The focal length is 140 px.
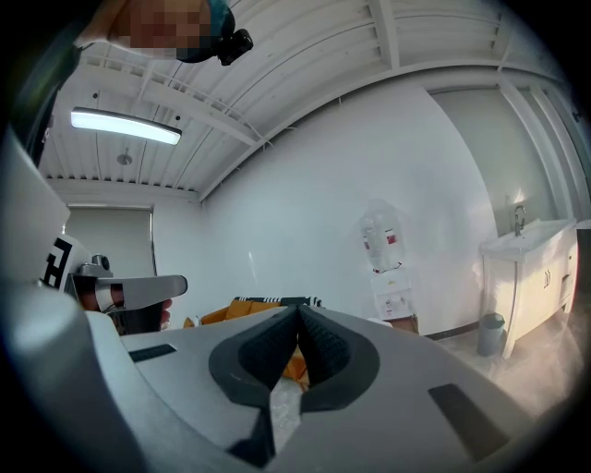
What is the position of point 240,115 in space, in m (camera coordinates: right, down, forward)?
(-0.709, -1.521, 1.345)

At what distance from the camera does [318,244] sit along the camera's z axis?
143.8cm

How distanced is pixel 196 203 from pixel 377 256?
3.436 m

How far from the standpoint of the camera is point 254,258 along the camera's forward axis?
1.939m

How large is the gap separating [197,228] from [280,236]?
2103 millimetres

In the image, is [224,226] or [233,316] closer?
[233,316]

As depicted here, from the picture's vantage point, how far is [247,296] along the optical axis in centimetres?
204.3

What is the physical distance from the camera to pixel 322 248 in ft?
4.630

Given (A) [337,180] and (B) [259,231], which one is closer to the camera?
(A) [337,180]

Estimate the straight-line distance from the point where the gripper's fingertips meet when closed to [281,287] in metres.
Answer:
1.704

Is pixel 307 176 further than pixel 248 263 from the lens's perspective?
No

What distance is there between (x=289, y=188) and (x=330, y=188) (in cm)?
51.3

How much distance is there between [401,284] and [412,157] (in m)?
1.093

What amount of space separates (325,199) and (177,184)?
2877 mm

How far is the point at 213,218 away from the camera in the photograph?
2.577 m

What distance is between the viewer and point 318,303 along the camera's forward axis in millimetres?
1398

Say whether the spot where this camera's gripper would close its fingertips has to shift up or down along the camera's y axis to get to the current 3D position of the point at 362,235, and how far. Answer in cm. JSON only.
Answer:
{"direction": "up", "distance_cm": 7.1}

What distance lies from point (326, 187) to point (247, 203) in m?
1.236

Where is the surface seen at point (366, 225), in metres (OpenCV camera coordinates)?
(0.523, -0.088, 0.994)

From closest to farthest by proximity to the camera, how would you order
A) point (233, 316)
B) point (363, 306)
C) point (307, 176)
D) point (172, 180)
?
1. point (363, 306)
2. point (307, 176)
3. point (233, 316)
4. point (172, 180)

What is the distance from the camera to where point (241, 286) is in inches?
83.14

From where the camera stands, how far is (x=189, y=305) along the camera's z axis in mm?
1986

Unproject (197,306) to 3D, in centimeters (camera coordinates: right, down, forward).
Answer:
(-184.1, 126.7, 208.7)

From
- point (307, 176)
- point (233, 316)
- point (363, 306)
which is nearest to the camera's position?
point (363, 306)

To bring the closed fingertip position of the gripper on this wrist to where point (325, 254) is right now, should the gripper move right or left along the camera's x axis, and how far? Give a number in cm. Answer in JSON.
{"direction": "right", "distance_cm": 29.4}

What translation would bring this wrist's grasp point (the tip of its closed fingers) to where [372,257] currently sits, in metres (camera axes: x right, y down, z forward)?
(0.573, 0.097, 0.862)

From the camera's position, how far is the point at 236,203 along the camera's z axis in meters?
2.172
